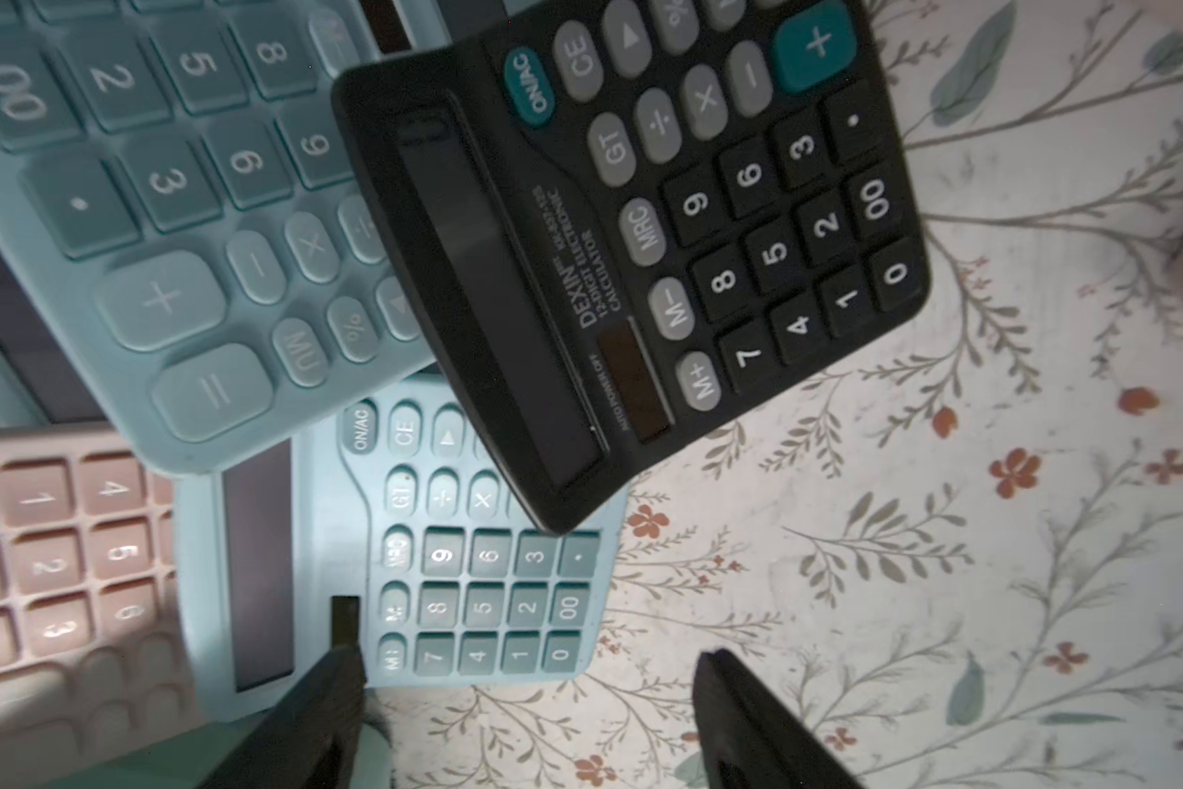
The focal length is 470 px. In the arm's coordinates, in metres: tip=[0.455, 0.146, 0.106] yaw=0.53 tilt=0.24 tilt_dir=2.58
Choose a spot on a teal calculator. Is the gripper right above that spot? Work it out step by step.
Teal calculator: at (369, 531)
Where the gripper would land: (565, 473)
Offset right in the picture ~ -0.066 m
Offset up in the picture ~ -0.008 m
Picture right, in the arm's axes = (cos(yaw), sin(yaw)) = (cos(0.53), sin(0.53)) = (0.863, 0.506)
Picture up, in the arm's axes = (-sin(yaw), cos(yaw)) = (-0.506, 0.863)
Move = offset right * picture right + offset up * picture up = -0.066 * (0.863, 0.506) + (-0.008) * (-0.506, 0.863) = (-0.053, -0.040) m
Target = tip + move = (0.455, 0.146) + (-0.053, -0.040) = (0.402, 0.106) m
Length of the move = sqrt((-0.053)**2 + (-0.040)**2) = 0.066 m
Lined up (within 0.02 m)? 0.066 >= 0.02, so no
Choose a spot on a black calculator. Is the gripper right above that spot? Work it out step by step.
Black calculator: at (635, 180)
Where the gripper would land: (565, 473)
Offset right in the picture ~ 0.019 m
Offset up in the picture ~ 0.096 m
Picture right, in the arm's axes = (cos(yaw), sin(yaw)) = (cos(0.53), sin(0.53)) = (0.863, 0.506)
Picture up, in the arm's axes = (-sin(yaw), cos(yaw)) = (-0.506, 0.863)
Move = offset right * picture right + offset up * picture up = 0.019 * (0.863, 0.506) + 0.096 * (-0.506, 0.863) = (-0.032, 0.092) m
Target = tip + move = (0.455, 0.146) + (-0.032, 0.092) = (0.423, 0.238) m
Length of the move = sqrt((-0.032)**2 + 0.092**2) = 0.097 m
Lined up (within 0.02 m)? 0.097 >= 0.02, so no
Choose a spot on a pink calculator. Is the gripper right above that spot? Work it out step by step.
Pink calculator: at (28, 563)
Where the gripper would land: (565, 473)
Offset right in the picture ~ -0.154 m
Offset up in the picture ~ -0.005 m
Picture right, in the arm's axes = (cos(yaw), sin(yaw)) = (cos(0.53), sin(0.53)) = (0.863, 0.506)
Picture up, in the arm's axes = (-sin(yaw), cos(yaw)) = (-0.506, 0.863)
Move = offset right * picture right + offset up * picture up = -0.154 * (0.863, 0.506) + (-0.005) * (-0.506, 0.863) = (-0.130, -0.082) m
Target = tip + move = (0.455, 0.146) + (-0.130, -0.082) = (0.325, 0.064) m
Length of the move = sqrt((-0.130)**2 + (-0.082)**2) = 0.154 m
Lined up (within 0.02 m)? 0.154 >= 0.02, so no
